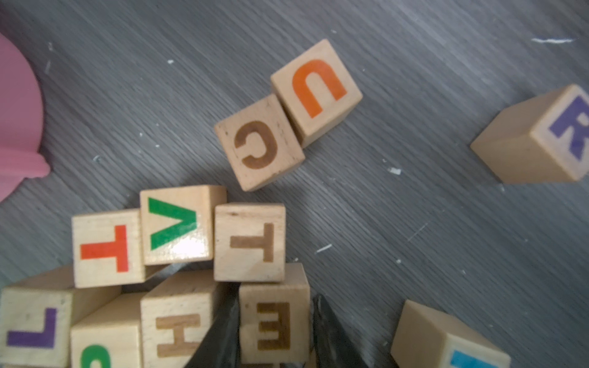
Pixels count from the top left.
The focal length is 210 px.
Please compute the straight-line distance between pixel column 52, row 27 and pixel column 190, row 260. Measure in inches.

The distance is about 5.8 in.

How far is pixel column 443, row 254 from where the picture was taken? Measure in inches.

Its depth is about 4.4 in.

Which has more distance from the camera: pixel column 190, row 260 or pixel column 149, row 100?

Pixel column 149, row 100 is the farther one.

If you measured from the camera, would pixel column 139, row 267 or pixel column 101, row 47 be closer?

Should be pixel column 139, row 267.

